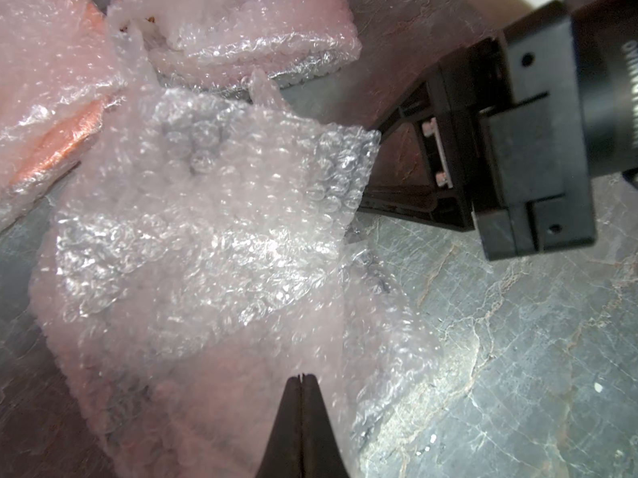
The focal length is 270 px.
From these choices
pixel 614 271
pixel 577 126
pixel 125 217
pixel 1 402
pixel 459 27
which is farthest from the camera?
pixel 459 27

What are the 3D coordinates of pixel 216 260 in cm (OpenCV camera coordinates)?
(-4.5, 0.9, 11.6)

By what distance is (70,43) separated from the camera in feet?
0.502

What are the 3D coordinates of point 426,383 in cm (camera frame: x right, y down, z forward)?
(6.2, 7.8, 16.1)

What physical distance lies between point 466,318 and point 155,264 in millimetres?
173

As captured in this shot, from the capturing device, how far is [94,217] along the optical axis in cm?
10.1

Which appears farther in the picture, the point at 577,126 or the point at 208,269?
the point at 208,269

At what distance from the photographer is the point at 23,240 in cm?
16.0

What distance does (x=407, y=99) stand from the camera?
0.111 metres

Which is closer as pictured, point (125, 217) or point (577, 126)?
point (577, 126)

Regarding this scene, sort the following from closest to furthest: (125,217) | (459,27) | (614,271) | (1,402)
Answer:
(125,217)
(1,402)
(614,271)
(459,27)

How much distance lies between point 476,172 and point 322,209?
0.063 m

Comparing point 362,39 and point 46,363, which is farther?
point 362,39

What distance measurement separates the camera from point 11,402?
14.1 centimetres

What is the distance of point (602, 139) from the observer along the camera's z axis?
90 mm

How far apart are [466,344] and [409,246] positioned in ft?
0.206

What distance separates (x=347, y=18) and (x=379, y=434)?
23.5 centimetres

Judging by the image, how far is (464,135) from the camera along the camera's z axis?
105 mm

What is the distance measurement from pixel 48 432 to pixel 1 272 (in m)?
0.095

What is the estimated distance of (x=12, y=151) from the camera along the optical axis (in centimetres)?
13.7

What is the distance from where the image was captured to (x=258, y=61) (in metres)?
0.163

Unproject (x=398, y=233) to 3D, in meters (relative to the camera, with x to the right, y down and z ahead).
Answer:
(0.051, -0.003, 0.179)

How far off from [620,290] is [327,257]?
0.192m
